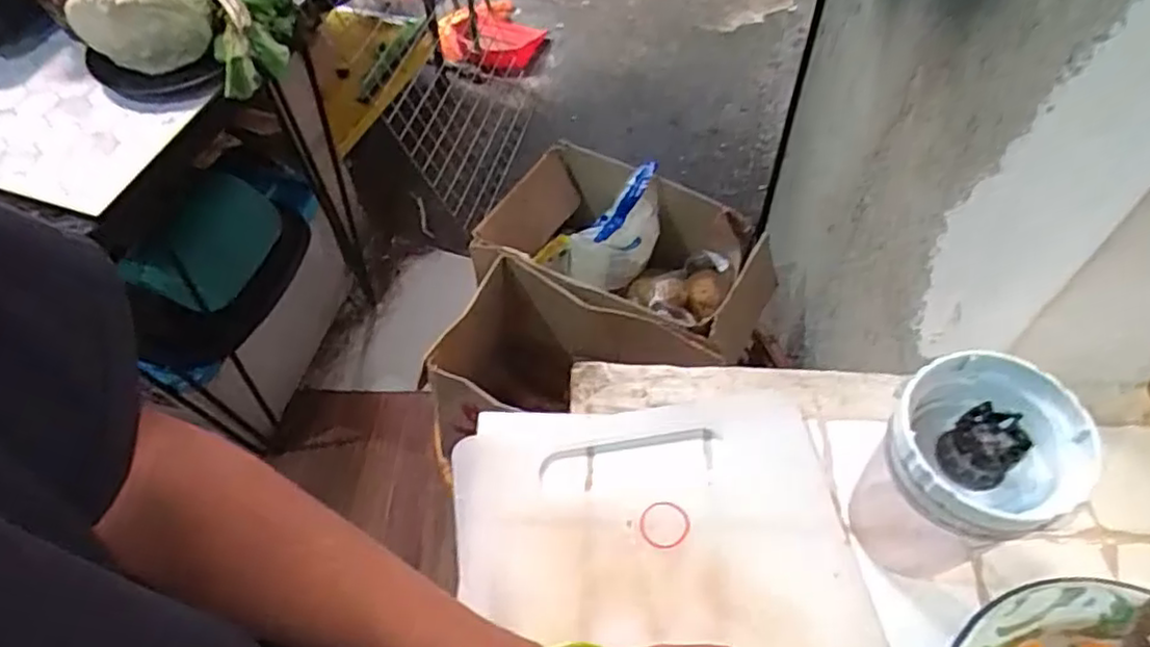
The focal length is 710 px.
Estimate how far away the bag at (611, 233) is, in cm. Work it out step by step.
Opposite edges: (536, 262), (656, 162)
Physical size: about 22.2 cm
Size in pixels = sqrt((656 - 536)^2 + (262 - 162)^2) = 156 px
Depth = focal length * physical size / size in pixels = 710 * 22.2 / 156 = 101.0 cm
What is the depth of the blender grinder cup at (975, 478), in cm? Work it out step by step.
Opposite edges: (861, 473), (1101, 473)
Physical size: about 13.8 cm
Size in pixels = 1101 - 861 = 240 px
Depth = focal length * physical size / size in pixels = 710 * 13.8 / 240 = 40.8 cm
